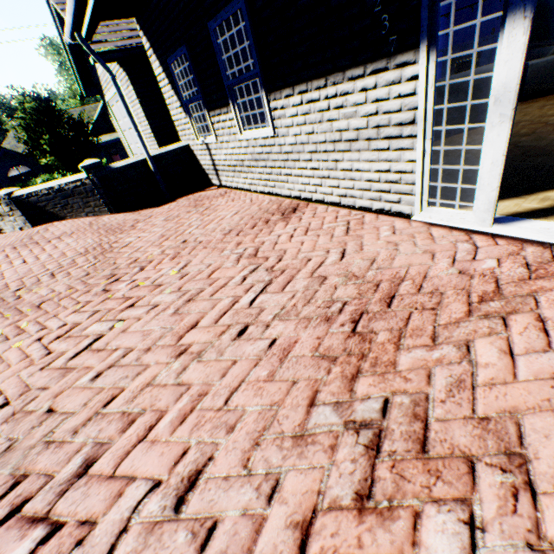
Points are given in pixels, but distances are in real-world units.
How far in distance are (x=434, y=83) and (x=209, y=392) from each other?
10.1 feet

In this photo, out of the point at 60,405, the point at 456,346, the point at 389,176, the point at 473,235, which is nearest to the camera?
the point at 456,346

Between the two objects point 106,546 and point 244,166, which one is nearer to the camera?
point 106,546

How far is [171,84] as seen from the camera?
6.06m

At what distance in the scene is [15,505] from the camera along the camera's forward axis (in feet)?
4.92

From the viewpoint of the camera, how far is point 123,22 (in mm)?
8016

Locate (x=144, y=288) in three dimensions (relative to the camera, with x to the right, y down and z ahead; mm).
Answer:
(-1545, 136, 3221)

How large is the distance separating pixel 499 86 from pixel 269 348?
8.38 ft

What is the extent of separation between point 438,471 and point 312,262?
1995 mm

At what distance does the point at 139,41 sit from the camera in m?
7.77

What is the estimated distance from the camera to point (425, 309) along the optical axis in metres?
2.04

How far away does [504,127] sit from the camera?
2.12 metres

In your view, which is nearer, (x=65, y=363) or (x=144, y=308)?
(x=65, y=363)

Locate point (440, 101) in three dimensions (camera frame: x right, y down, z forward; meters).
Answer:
(2.93, -3.15, 4.97)

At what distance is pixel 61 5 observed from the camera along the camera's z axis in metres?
7.81

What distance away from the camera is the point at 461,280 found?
2.21 metres

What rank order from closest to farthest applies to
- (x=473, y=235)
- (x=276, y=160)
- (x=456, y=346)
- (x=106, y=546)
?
(x=106, y=546) < (x=456, y=346) < (x=473, y=235) < (x=276, y=160)

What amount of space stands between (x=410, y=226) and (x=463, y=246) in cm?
65

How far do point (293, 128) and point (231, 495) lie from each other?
4064 mm

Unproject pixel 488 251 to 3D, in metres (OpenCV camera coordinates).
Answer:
(1.87, -0.23, 2.45)

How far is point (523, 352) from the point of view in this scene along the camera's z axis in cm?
161

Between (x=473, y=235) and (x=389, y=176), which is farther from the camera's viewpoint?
(x=389, y=176)

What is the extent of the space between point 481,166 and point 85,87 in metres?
14.4
